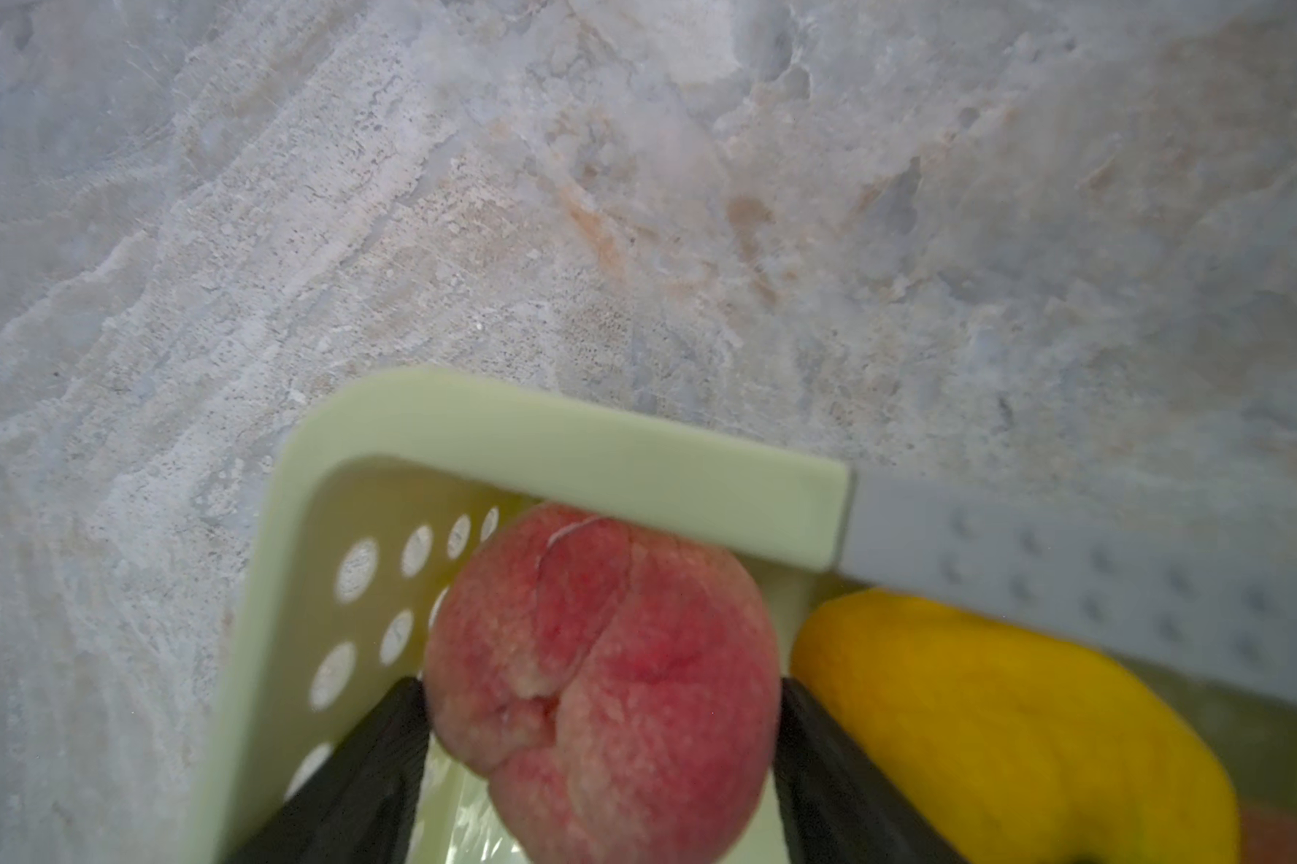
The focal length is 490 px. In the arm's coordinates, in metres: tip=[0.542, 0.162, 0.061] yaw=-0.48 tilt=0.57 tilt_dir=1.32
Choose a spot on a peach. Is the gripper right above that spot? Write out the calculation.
Peach: at (601, 655)
Where the gripper would land: (605, 706)
Offset right in the image: about 0.002 m
Offset up in the image: about 0.016 m
Image right, in the arm's axes = (cos(yaw), sin(yaw)) = (cos(-0.48), sin(-0.48)) = (0.887, -0.462)
Image up, in the arm's axes = (-sin(yaw), cos(yaw)) = (0.462, 0.887)
Move = offset right * image right + offset up * image up = 0.002 * (0.887, -0.462) + 0.016 * (0.462, 0.887) = (0.009, 0.013) m
Goal = tip + move = (0.542, 0.162) + (0.009, 0.013) = (0.551, 0.175) m
Length of the move = sqrt(0.009^2 + 0.013^2) = 0.016 m
Lined up (within 0.02 m)? 0.016 < 0.02, so yes
